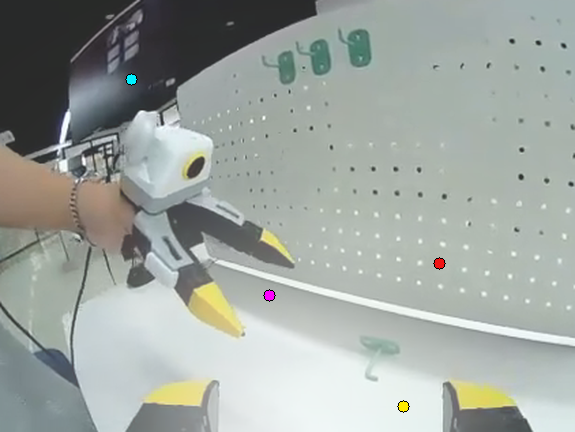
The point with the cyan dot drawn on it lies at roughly 67.6 centimeters from the camera.
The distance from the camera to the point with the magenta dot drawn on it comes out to 43.4 centimeters.
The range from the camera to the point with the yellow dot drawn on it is 19.3 centimeters.
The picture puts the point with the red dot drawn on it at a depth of 27.6 centimeters.
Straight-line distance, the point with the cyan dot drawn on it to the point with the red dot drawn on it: 86.2 centimeters.
